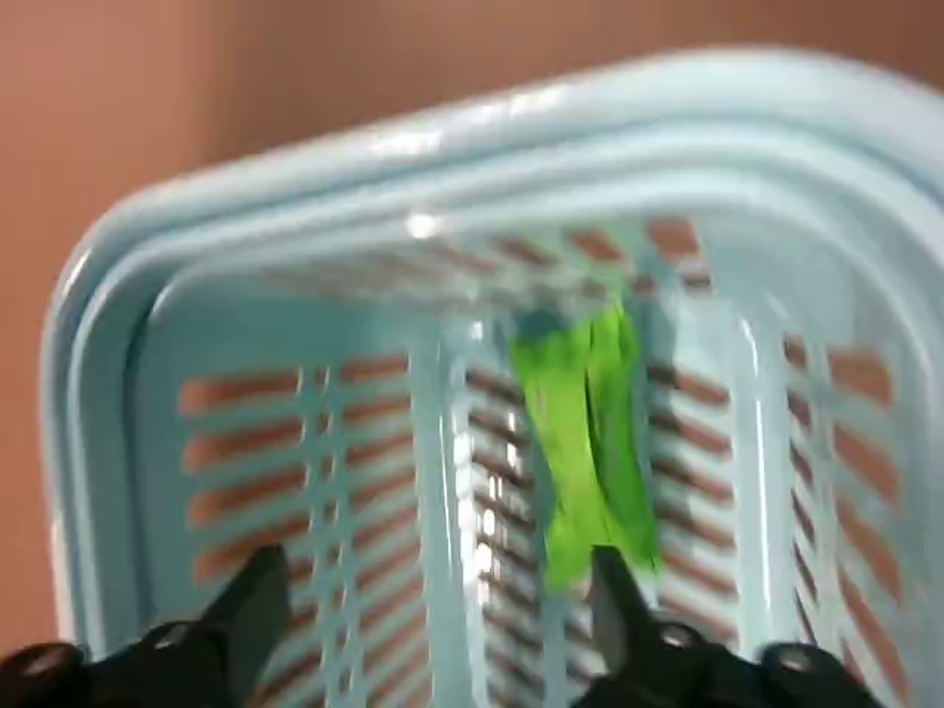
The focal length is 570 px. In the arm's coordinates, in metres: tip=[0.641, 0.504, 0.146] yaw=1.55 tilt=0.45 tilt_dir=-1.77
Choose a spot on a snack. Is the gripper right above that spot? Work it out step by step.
Snack: at (590, 443)
Where the gripper would land: (555, 474)
Gap right in the image ~ 0.017 m
Gap up in the image ~ 0.015 m
Image right, in the arm's axes = (cos(yaw), sin(yaw)) = (cos(1.55), sin(1.55)) = (0.021, 1.000)
Image up, in the arm's axes = (-sin(yaw), cos(yaw)) = (-1.000, 0.021)
Move = gap right * image right + gap up * image up = 0.017 * (0.021, 1.000) + 0.015 * (-1.000, 0.021) = (-0.015, 0.017) m
New position = tip + move = (0.641, 0.504) + (-0.015, 0.017) = (0.626, 0.521) m
Distance to move = sqrt((-0.015)**2 + 0.017**2) = 0.023 m
Lined up (within 0.02 m)? 0.023 >= 0.02, so no
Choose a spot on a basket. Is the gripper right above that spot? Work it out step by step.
Basket: at (264, 236)
Where the gripper would land: (555, 474)
Gap right in the image ~ -0.030 m
Gap up in the image ~ 0.084 m
Image right, in the arm's axes = (cos(yaw), sin(yaw)) = (cos(1.55), sin(1.55)) = (0.021, 1.000)
Image up, in the arm's axes = (-sin(yaw), cos(yaw)) = (-1.000, 0.021)
Move = gap right * image right + gap up * image up = -0.030 * (0.021, 1.000) + 0.084 * (-1.000, 0.021) = (-0.085, -0.028) m
New position = tip + move = (0.641, 0.504) + (-0.085, -0.028) = (0.556, 0.476) m
Distance to move = sqrt((-0.085)**2 + (-0.028)**2) = 0.089 m
Lined up (within 0.02 m)? 0.089 >= 0.02, so no
